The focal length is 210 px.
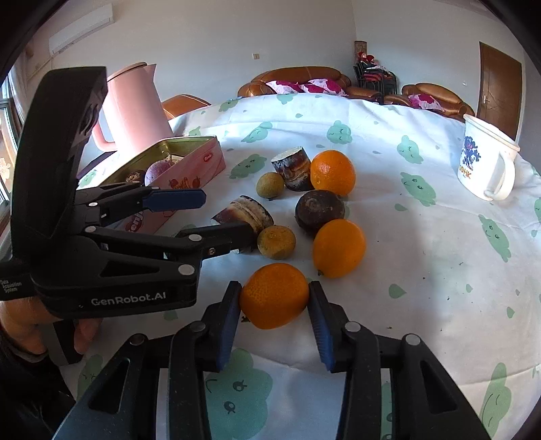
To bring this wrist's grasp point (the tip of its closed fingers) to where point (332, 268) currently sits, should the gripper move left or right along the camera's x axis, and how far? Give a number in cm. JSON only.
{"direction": "right", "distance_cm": 3.6}

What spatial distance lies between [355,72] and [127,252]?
14.977 ft

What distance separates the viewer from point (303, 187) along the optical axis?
21.0cm

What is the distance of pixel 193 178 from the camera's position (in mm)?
232

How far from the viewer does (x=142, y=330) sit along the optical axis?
4.77 inches

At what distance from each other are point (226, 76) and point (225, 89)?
19.0cm

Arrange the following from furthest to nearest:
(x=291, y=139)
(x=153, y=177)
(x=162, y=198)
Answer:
(x=291, y=139) > (x=153, y=177) > (x=162, y=198)

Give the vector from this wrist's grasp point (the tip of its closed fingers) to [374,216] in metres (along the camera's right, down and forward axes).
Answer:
(0.090, -0.052, 0.042)

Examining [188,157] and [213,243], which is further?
[188,157]

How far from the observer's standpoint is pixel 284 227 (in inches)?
5.97

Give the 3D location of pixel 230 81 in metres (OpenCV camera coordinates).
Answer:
(-0.552, -1.945, 2.108)

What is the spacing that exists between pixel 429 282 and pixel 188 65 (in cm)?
278.6

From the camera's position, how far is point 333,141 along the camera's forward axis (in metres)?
0.292

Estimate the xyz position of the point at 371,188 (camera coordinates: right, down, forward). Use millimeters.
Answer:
(105, -48, 200)

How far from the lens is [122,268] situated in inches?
2.72

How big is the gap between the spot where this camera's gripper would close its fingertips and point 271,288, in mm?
28

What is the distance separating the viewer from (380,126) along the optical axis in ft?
0.918

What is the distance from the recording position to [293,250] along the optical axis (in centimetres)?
15.9

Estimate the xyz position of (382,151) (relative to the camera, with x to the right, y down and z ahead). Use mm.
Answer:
(165, -124, 266)

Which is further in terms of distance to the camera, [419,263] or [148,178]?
[148,178]

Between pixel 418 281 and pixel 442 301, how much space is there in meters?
0.026

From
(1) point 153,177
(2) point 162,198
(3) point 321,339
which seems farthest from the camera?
(1) point 153,177

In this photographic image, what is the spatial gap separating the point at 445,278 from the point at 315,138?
272 millimetres

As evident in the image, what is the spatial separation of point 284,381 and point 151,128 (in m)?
0.468

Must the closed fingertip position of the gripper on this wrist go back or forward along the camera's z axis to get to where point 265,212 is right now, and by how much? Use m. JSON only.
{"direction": "forward", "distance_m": 0.026}

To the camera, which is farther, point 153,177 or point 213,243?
point 153,177

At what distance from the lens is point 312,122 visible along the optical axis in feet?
1.081
